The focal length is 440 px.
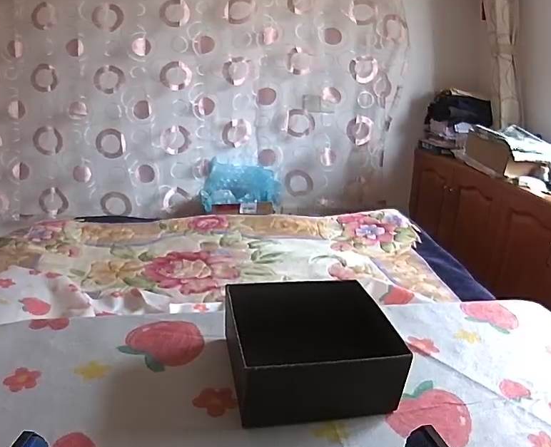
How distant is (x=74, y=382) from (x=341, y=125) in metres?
2.097

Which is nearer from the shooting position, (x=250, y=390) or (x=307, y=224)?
(x=250, y=390)

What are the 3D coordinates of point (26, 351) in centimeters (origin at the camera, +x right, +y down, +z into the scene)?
(-24.2, 11.7, 36.5)

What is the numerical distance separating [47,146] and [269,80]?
1146 millimetres

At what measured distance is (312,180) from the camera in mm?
2313

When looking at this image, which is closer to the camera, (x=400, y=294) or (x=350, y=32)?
(x=400, y=294)

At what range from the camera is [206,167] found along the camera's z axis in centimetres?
221.3

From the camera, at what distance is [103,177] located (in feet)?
6.827

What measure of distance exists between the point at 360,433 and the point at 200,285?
2.860 ft

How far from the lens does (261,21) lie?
6.676 feet

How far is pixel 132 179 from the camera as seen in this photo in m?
2.120

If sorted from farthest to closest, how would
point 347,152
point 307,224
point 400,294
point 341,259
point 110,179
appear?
point 347,152
point 110,179
point 307,224
point 341,259
point 400,294

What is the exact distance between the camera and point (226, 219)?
1.543m

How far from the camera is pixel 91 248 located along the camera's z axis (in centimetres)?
130.1

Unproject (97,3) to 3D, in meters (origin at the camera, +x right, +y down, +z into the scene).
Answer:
(-0.806, -1.113, 1.820)

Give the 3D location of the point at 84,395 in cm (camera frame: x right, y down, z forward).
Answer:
(-15.6, 13.7, 31.4)

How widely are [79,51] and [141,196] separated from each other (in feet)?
2.675

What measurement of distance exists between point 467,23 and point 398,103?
2.336 feet

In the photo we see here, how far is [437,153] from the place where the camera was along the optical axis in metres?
2.251

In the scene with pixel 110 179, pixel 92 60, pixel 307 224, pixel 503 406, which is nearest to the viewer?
pixel 503 406

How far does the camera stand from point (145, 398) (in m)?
0.320

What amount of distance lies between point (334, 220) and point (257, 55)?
1007mm

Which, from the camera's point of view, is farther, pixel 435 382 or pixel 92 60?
pixel 92 60
